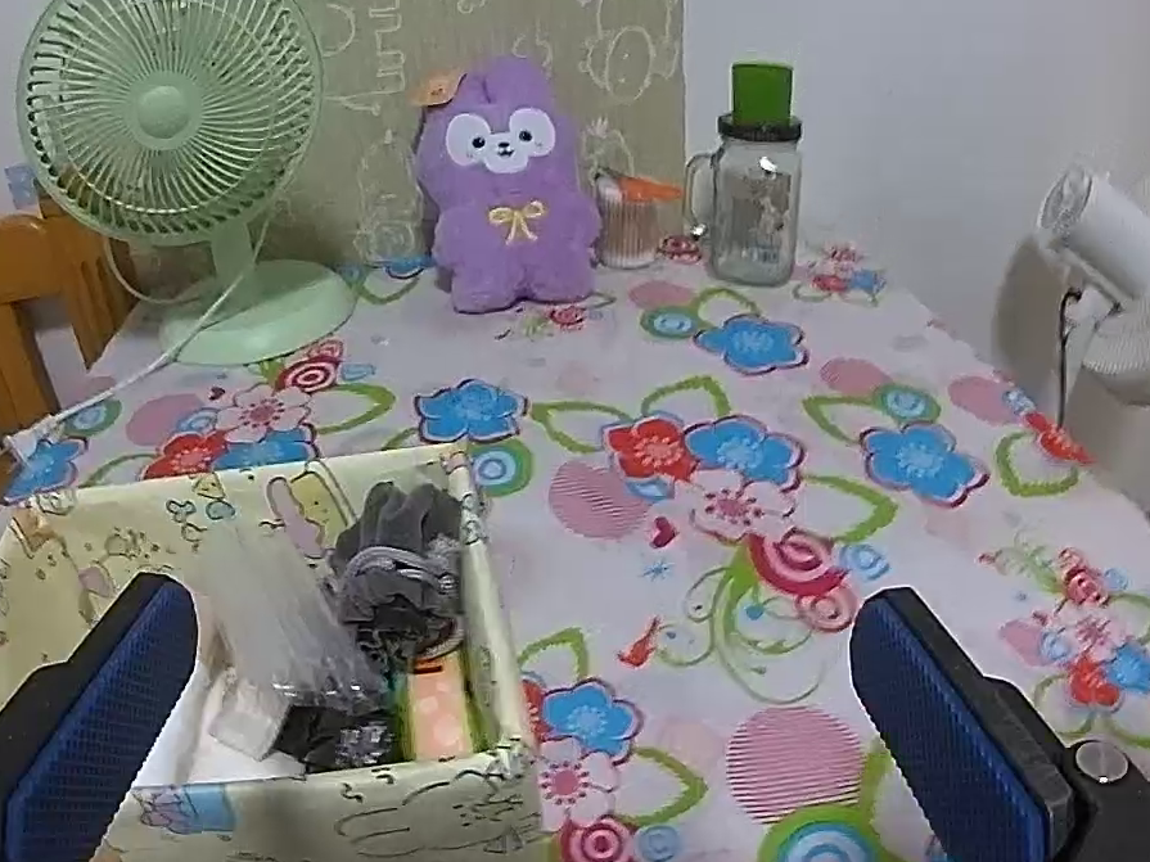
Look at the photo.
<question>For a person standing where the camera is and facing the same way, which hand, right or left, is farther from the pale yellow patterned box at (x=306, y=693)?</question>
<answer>right</answer>
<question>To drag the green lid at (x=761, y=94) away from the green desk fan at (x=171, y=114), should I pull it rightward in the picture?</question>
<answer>yes</answer>
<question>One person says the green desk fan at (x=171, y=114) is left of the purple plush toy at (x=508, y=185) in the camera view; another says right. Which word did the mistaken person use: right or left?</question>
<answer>right</answer>
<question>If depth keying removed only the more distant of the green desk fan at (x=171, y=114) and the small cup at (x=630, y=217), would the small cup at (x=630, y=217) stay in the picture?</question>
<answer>no</answer>
